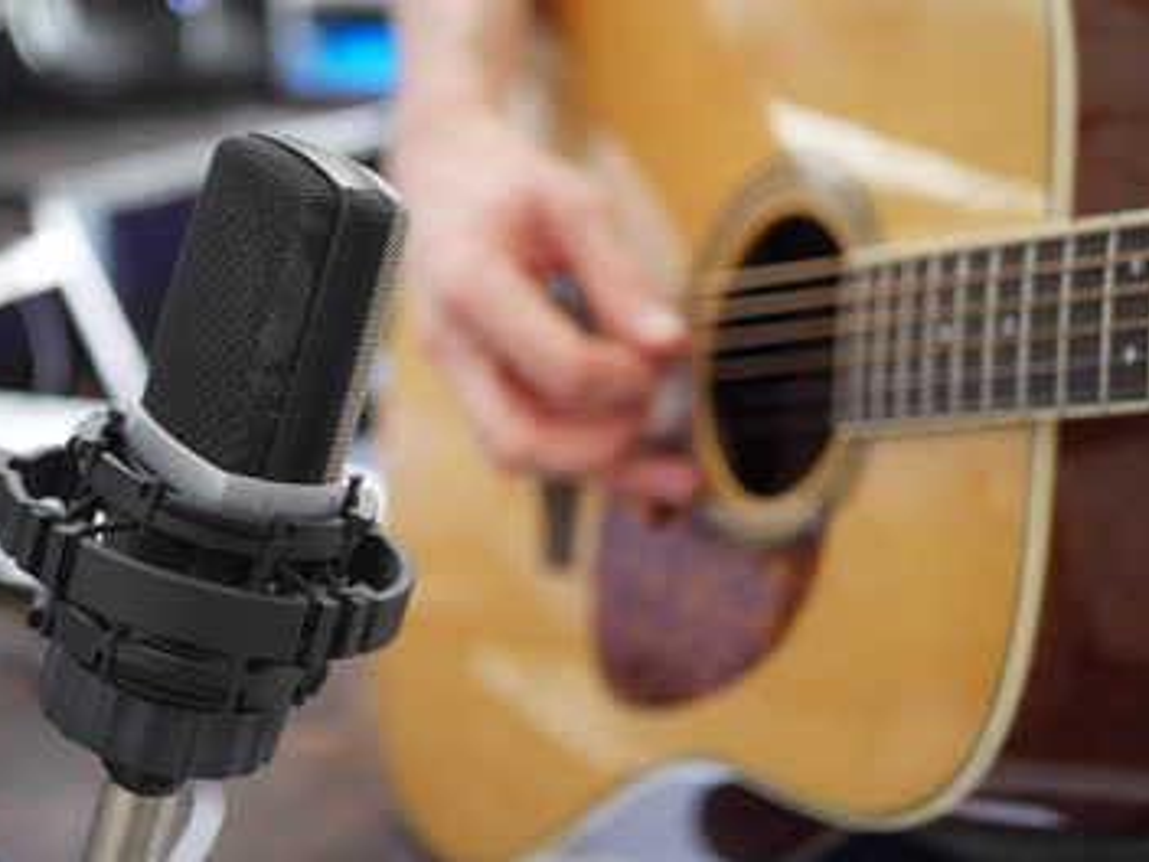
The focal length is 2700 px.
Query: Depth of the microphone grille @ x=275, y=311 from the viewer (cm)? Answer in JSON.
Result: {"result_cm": 65.7}
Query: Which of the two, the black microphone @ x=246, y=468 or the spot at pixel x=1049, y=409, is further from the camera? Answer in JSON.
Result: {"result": "spot at pixel x=1049, y=409"}
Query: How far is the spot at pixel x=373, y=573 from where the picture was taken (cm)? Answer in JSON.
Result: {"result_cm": 69.5}
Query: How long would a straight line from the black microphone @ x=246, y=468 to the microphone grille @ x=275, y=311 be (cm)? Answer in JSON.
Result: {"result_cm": 3.9}
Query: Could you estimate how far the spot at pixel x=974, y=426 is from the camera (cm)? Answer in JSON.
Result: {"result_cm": 89.8}
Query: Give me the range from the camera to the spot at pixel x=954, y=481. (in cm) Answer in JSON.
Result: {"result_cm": 90.3}
